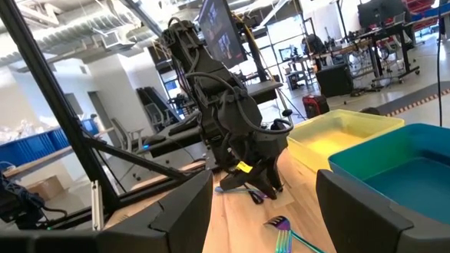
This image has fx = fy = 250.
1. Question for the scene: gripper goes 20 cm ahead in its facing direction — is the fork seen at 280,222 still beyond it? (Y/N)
Y
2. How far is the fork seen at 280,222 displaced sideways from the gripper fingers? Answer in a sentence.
Compared with the fingertips, the fork seen at 280,222 sits off to the side by 50 mm to the right.
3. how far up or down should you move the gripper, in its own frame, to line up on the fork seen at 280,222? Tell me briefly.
The gripper should go 226 mm down.
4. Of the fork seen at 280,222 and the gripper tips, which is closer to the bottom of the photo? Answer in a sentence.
The fork seen at 280,222 is closer to the bottom edge than the gripper tips.
